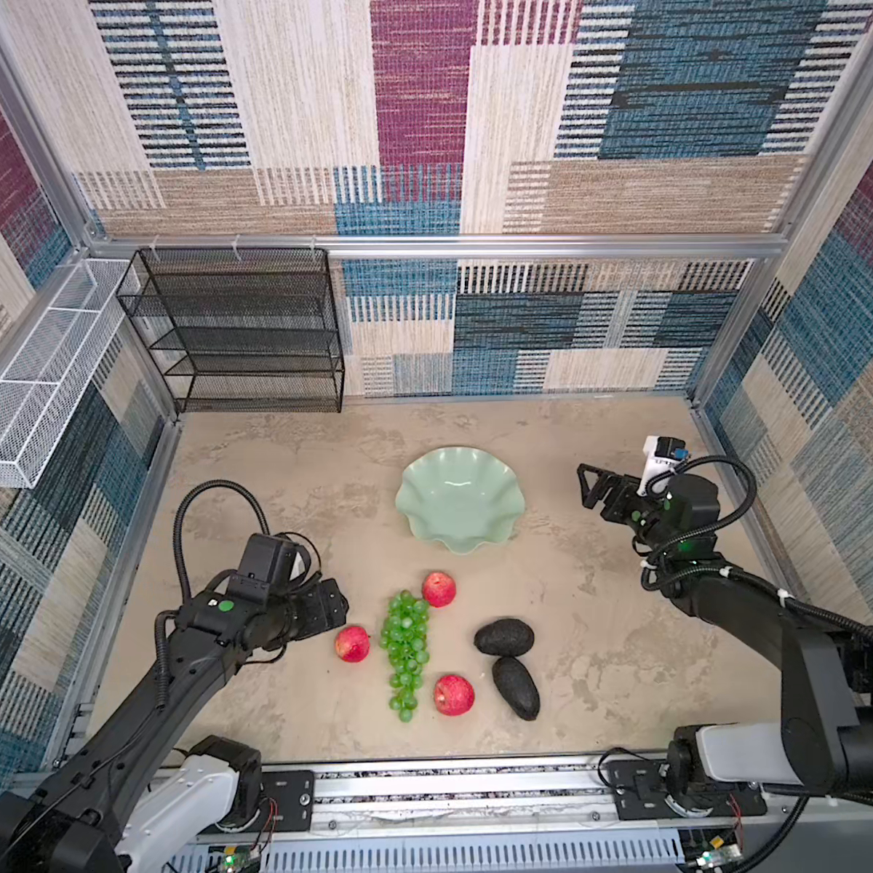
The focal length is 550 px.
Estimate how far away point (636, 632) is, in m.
0.898
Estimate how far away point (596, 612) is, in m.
0.928
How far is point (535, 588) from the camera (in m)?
0.943
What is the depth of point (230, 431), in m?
1.185
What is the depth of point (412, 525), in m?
0.952
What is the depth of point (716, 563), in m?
0.680
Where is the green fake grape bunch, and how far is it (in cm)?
(405, 634), 85.1 cm
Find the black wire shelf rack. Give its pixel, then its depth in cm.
(228, 330), 112.9 cm
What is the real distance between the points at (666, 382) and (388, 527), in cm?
73.1
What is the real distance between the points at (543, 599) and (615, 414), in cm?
47.8
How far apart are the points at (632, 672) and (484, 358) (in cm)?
67.3
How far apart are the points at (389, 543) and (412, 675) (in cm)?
25.5
